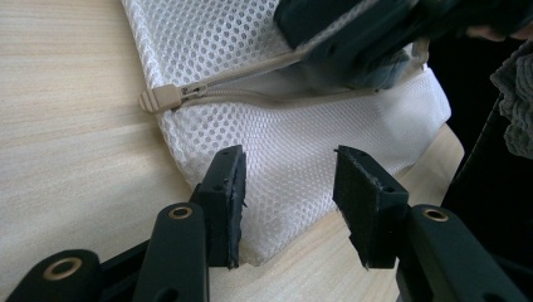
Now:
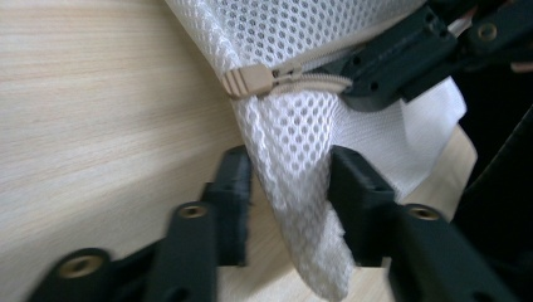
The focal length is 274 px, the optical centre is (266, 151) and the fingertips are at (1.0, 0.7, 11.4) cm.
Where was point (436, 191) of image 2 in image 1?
[423, 181]
